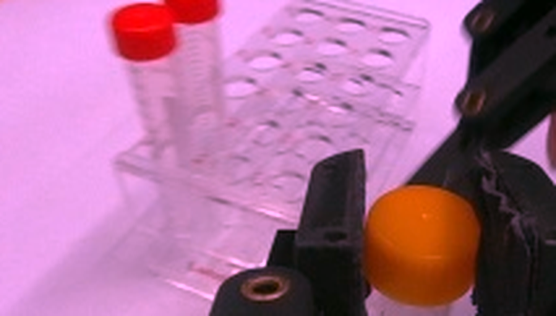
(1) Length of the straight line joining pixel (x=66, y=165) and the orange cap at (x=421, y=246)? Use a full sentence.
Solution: A string stretched from pixel (x=66, y=165) to the orange cap at (x=421, y=246) would measure 283 millimeters.
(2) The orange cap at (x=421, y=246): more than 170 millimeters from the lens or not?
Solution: No.
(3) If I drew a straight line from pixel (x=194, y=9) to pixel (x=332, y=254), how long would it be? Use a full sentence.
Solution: Going straight from pixel (x=194, y=9) to pixel (x=332, y=254) covers 148 millimeters.
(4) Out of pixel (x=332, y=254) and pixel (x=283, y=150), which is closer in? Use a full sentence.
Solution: Between pixel (x=283, y=150) and pixel (x=332, y=254), the nearer to the camera turns out to be pixel (x=332, y=254).
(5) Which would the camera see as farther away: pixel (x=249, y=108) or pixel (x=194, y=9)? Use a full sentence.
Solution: Of pixel (x=249, y=108) and pixel (x=194, y=9), the one with the larger depth is pixel (x=249, y=108).
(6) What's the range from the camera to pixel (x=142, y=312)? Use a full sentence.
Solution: Pixel (x=142, y=312) sits 259 millimeters from the camera.
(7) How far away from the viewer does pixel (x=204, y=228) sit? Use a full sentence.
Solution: The distance between the lens and pixel (x=204, y=228) is 235 millimeters.
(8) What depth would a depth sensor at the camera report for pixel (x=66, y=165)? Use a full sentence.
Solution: The scene depth at pixel (x=66, y=165) is 332 millimeters.
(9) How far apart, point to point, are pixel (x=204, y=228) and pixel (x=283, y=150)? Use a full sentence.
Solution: The real-world distance between pixel (x=204, y=228) and pixel (x=283, y=150) is approximately 45 millimeters.
